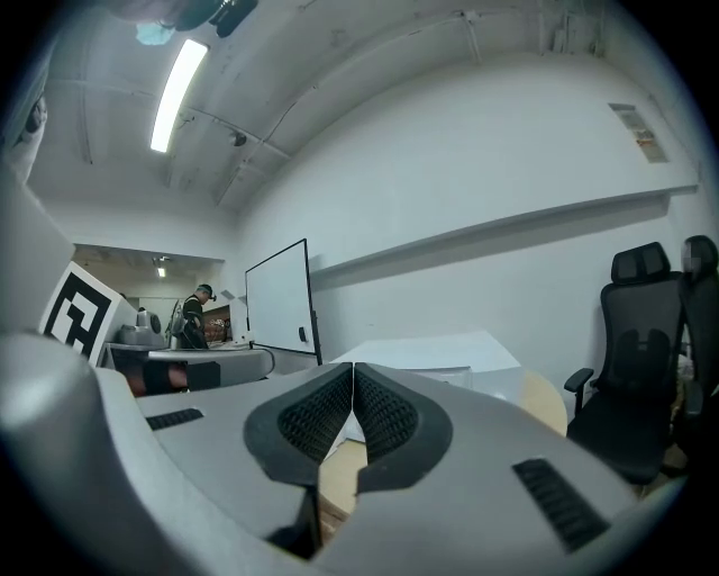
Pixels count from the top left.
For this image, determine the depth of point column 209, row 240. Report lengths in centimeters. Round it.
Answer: 218 cm
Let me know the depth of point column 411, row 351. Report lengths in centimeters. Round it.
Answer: 44 cm
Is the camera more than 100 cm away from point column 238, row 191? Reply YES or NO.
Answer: YES
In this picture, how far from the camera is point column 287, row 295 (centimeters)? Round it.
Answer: 135 cm
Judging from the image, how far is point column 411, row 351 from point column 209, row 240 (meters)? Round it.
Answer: 3.23 m
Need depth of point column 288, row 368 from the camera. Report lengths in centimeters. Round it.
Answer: 169 cm
